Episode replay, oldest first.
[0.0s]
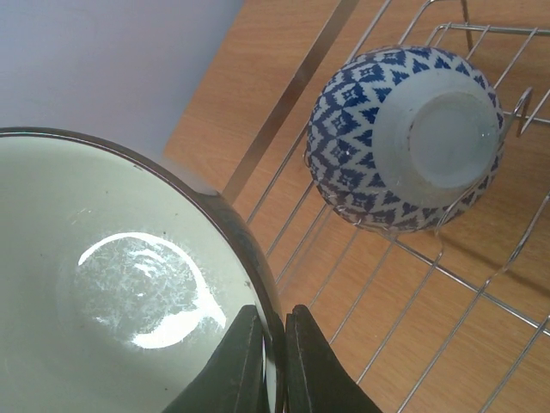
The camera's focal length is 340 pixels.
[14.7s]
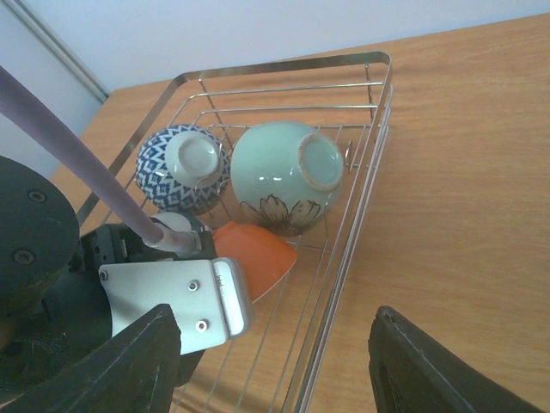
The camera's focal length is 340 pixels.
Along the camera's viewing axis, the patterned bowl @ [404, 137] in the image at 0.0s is 16 centimetres out.
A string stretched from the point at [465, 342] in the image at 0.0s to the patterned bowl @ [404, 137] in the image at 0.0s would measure 14 centimetres.
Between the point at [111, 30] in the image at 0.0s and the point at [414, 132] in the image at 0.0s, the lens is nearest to the point at [414, 132] in the image at 0.0s.
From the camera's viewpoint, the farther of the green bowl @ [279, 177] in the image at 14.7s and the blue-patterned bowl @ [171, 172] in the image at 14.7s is the blue-patterned bowl.
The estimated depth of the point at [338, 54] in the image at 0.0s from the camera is 38 centimetres.
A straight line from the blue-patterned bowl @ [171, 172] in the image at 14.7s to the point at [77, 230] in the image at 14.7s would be 26 centimetres long.
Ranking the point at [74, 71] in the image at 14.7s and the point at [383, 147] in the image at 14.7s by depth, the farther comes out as the point at [74, 71] in the image at 14.7s.
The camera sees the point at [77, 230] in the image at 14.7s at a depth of 12 centimetres.
